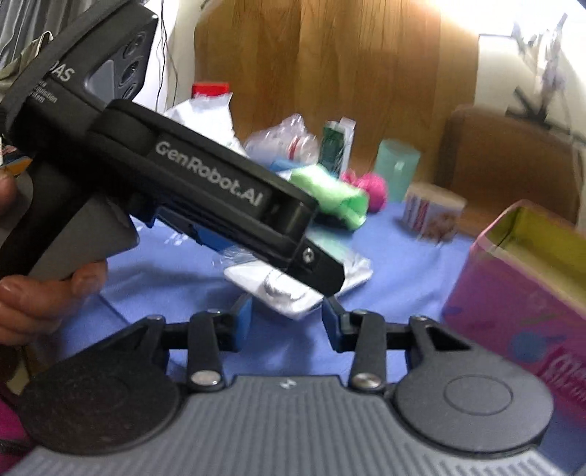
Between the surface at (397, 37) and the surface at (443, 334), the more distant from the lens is the surface at (397, 37).
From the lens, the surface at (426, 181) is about 20.3 inches away.
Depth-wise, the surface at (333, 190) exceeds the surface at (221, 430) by 9.4 inches.
